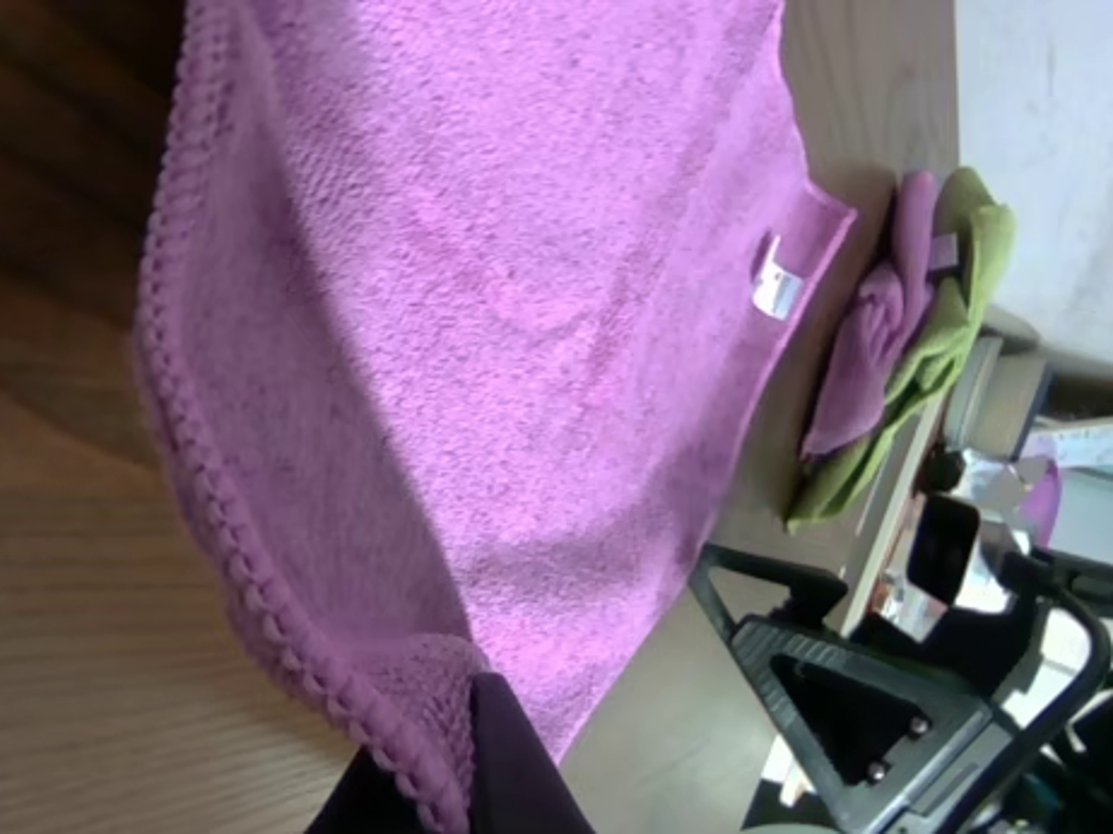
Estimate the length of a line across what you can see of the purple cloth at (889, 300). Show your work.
Physical size ~ 18.2 cm
Edge pixels: (824, 454), (936, 193)
Apparent size = sqrt((936 - 824)**2 + (454 - 193)**2) = 284 px
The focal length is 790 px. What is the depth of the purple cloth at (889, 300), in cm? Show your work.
Depth = focal length * physical size / apparent size = 790 * 18.2 / 284 = 50.6 cm
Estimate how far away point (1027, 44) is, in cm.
55.6
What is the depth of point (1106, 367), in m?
1.19
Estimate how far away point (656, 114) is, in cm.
22.1
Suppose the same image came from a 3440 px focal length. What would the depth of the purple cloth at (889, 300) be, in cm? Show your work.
Depth = focal length * physical size / apparent size = 3440 * 18.2 / 284 = 220.5 cm
